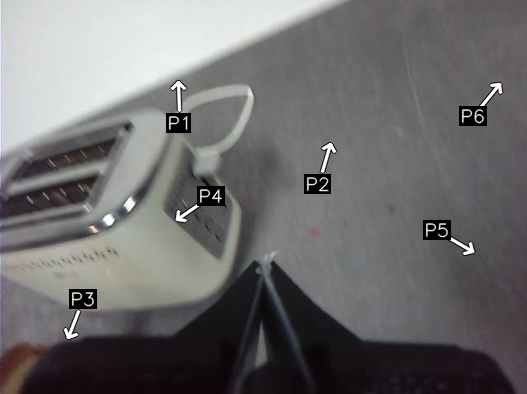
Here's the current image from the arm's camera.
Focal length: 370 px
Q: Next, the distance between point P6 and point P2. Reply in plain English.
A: Around 21.3 centimeters.
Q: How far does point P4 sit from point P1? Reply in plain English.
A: Best guess: 53.5 centimeters.
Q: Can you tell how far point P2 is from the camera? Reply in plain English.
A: It's 50.6 centimeters away.
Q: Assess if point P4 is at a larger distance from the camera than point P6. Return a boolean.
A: false
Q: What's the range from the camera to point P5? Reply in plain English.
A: Estimated at 35.0 centimeters.
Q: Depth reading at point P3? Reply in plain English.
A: Estimated at 49.3 centimeters.
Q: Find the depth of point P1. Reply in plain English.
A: Approximately 79.3 centimeters.
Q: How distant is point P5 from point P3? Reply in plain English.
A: approx 49.8 centimeters
